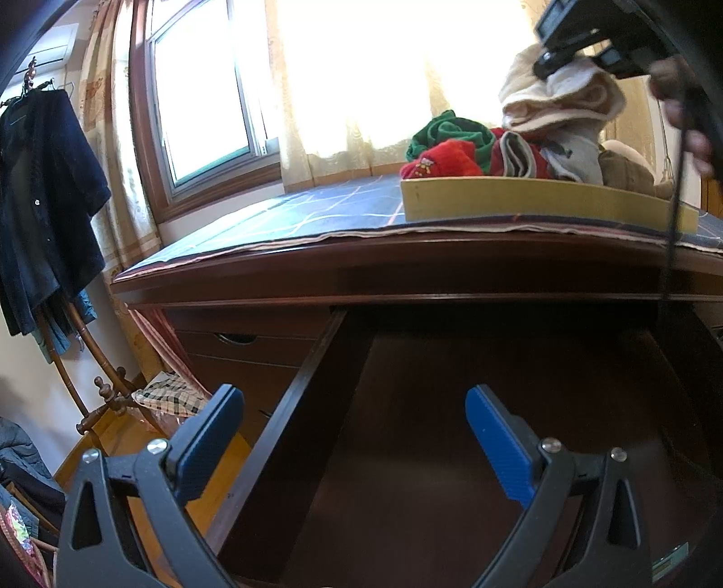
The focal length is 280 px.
What depth does the camera see the spot at (332, 78) at (m)? Reply in plain English.
Looks like 0.536 m.
Let me know the depth of the spot at (411, 110). Answer in m. Reply in plain English.
The spot at (411, 110) sits about 0.551 m away.
Is the spot at (487, 184) less than 0.4 m out from the lens? Return a boolean.
True
